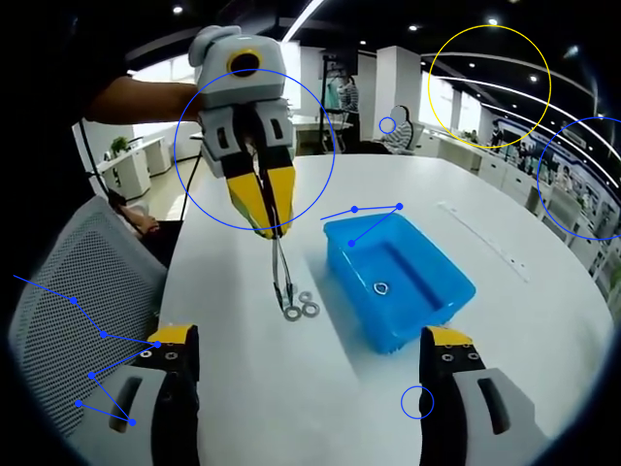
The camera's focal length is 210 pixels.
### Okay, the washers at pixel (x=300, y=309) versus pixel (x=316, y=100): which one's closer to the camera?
the washers at pixel (x=300, y=309)

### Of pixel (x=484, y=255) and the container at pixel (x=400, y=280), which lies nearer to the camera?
the container at pixel (x=400, y=280)

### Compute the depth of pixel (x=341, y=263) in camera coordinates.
approx. 228 mm

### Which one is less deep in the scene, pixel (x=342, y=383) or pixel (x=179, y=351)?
pixel (x=179, y=351)

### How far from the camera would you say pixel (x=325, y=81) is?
approx. 1471 mm

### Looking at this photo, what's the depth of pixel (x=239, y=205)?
approx. 132 mm

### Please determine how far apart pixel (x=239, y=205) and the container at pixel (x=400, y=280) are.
approx. 214 mm

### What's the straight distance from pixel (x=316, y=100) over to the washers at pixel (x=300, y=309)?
approx. 4460 mm

